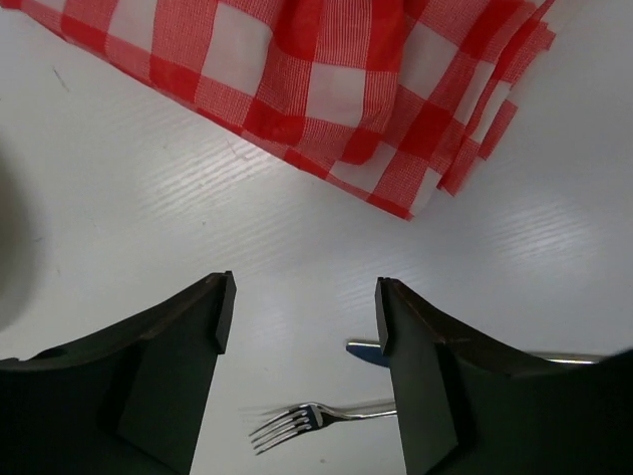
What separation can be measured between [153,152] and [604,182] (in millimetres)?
277

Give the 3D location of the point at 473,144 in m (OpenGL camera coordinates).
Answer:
(0.084, 0.050, -0.209)

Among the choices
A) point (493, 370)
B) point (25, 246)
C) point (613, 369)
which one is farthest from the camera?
point (25, 246)

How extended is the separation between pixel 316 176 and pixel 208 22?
10.0 cm

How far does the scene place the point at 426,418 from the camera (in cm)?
8.8

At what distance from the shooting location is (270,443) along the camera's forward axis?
31.8 centimetres

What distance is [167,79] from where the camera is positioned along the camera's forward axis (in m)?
0.188

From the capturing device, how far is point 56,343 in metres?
0.306

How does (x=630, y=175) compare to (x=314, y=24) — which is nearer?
(x=314, y=24)

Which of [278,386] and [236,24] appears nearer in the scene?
[236,24]

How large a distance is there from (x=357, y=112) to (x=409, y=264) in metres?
0.109

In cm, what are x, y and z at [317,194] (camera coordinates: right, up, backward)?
(0.1, 2.7, -24.9)

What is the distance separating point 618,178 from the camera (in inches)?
9.11

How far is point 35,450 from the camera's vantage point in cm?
5.7

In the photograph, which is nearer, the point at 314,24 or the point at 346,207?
the point at 314,24

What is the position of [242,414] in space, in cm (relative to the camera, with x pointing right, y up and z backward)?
(-5.9, -14.1, -31.1)

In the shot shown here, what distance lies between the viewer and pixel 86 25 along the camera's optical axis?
19.5cm

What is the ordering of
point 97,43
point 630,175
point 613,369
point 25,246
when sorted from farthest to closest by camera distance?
point 25,246, point 630,175, point 97,43, point 613,369

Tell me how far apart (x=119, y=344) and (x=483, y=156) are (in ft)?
0.676

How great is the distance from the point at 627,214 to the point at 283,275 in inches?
8.63

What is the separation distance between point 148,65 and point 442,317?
0.579 feet

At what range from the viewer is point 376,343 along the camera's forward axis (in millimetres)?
281

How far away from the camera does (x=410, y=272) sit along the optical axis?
0.261 meters
